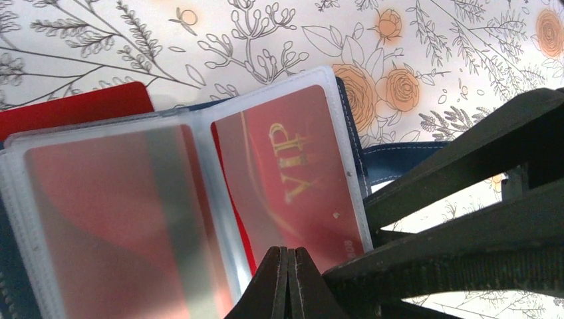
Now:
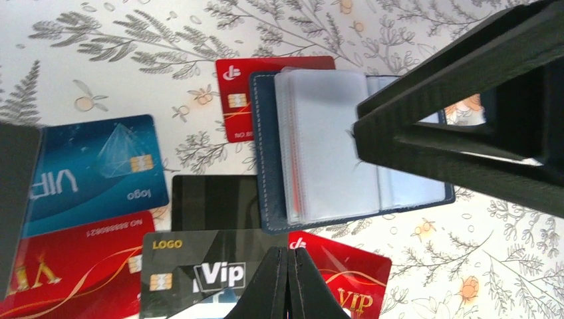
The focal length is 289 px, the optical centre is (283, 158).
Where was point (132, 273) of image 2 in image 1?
out of view
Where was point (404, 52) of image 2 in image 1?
[277, 45]
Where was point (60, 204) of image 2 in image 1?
out of view
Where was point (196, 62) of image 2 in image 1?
out of view
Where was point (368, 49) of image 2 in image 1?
[212, 54]
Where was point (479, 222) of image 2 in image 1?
hidden
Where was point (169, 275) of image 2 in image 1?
out of view
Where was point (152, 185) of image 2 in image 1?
out of view
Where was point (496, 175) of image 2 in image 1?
moved
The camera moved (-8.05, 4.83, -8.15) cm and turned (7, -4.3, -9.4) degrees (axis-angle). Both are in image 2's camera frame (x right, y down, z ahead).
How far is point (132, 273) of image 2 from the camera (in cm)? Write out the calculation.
Match in image 1: out of view, so can't triangulate
Depth by eye ~ 15.6 cm
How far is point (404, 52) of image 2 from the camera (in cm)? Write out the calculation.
Match in image 1: (277, 45)
Lens distortion: small
With the camera's turn undone = (277, 45) rotated by (-7, 4.3, 9.4) degrees = (314, 86)
Parallax in x = 314 - 404 = -90 px
Pixels from centre = 314 - 283 = 31 px
Depth = (focal length * move right - pixels from centre * move ahead) / parallax = (289 * (-8.05) - 31 * (-8.15)) / (-90) = (-2326.45 - (-252.65)) / (-90) = -2073.8 / (-90) = 23.0 cm
